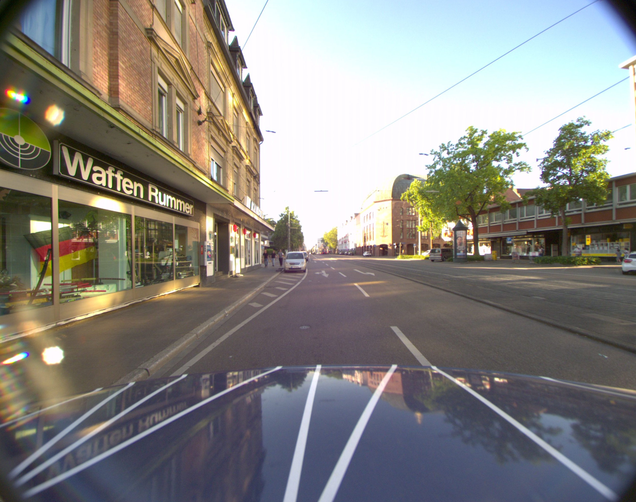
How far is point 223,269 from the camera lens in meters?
12.9

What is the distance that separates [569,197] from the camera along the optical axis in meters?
20.9

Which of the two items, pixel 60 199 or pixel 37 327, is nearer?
pixel 37 327

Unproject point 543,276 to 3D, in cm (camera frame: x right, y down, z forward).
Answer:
(1363, 137, 1359)

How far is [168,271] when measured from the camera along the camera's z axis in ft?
24.7

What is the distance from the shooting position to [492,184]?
2438 centimetres

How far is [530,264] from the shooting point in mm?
22083

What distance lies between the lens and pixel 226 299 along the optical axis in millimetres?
7797

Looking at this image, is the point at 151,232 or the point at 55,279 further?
the point at 151,232

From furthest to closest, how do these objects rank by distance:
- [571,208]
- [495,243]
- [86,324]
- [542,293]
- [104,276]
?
[495,243]
[571,208]
[542,293]
[104,276]
[86,324]

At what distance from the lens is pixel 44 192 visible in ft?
12.7

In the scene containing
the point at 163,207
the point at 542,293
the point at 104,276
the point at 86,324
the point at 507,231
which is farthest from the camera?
the point at 507,231

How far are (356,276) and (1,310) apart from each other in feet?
43.0

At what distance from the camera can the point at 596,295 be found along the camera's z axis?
725 centimetres

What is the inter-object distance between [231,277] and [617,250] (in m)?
33.4

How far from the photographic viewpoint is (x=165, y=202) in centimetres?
686

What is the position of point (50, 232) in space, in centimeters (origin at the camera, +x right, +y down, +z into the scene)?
(-568, -45, 471)

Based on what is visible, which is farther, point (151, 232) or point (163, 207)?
point (151, 232)

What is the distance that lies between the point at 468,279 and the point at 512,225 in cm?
2773

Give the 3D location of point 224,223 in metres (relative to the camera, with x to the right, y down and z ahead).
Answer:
(-5.19, -1.65, 12.20)

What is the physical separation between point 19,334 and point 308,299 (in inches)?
241

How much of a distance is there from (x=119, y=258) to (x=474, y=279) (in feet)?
46.1

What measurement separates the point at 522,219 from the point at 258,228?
111 feet
